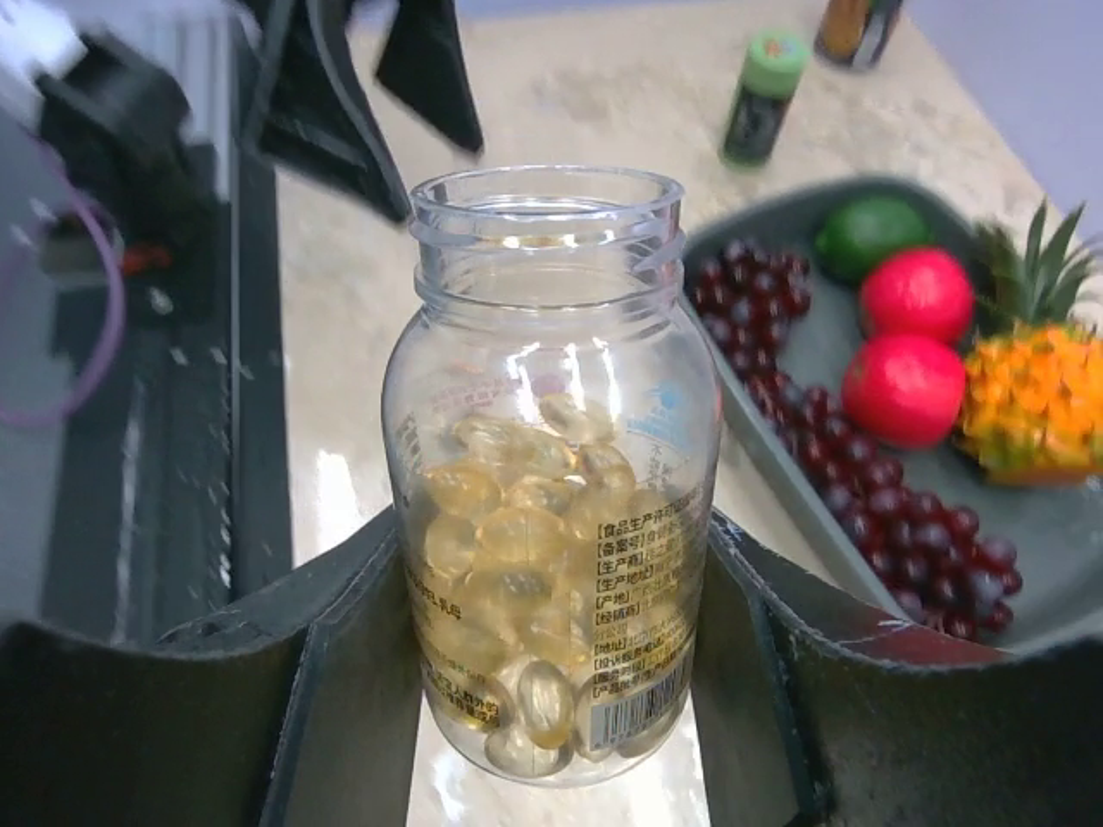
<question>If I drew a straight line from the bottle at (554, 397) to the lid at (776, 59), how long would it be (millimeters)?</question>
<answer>It comes to 566 mm.</answer>
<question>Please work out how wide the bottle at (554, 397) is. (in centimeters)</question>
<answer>The bottle at (554, 397): about 4.8 cm.</answer>
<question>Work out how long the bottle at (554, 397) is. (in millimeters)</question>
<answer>That's around 99 mm.</answer>
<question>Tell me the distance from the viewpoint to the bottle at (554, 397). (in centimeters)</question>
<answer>Approximately 8.7 cm.</answer>
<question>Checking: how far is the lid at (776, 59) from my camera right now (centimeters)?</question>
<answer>The depth is 54.2 cm.</answer>
